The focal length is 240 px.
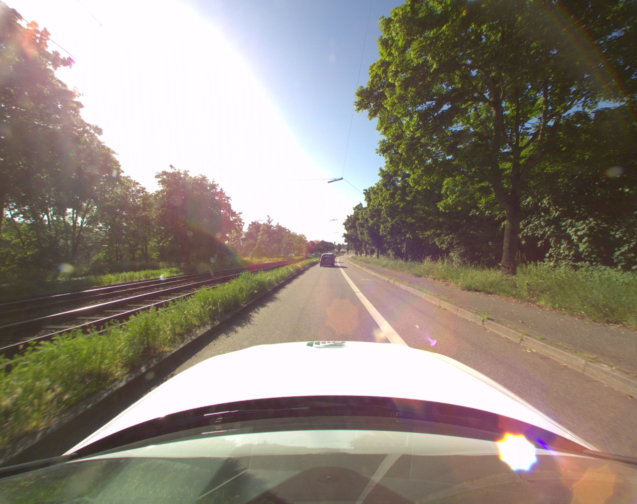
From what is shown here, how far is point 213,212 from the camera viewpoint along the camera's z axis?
29614 millimetres

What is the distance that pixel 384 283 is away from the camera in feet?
39.7

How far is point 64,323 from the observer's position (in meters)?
5.21

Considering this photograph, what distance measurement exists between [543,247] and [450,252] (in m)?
12.9

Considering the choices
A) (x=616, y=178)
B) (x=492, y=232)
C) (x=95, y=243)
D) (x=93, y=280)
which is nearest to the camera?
(x=616, y=178)

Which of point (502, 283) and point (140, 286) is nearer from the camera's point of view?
point (502, 283)

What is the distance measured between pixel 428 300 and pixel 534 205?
8571mm

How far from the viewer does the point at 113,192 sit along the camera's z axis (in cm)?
2041

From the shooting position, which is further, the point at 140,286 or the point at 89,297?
the point at 140,286

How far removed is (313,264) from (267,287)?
71.4 feet

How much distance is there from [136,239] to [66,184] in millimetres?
18358

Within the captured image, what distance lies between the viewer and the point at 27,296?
7.85 m

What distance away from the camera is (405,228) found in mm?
19465

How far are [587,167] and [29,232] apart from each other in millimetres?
42172

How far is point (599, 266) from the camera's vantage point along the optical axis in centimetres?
911

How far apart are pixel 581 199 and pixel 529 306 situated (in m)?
6.87

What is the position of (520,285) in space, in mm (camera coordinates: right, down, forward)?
(5745, 987, 6933)

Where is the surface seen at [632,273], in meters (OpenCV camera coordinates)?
(9.49, 0.68, 7.31)

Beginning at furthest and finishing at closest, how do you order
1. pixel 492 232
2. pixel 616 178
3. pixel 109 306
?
pixel 492 232
pixel 616 178
pixel 109 306

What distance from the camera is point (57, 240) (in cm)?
2188

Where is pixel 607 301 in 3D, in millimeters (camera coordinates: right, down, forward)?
(5801, 1017, 4854)

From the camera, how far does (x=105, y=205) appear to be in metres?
23.0

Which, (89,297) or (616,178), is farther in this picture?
(616,178)
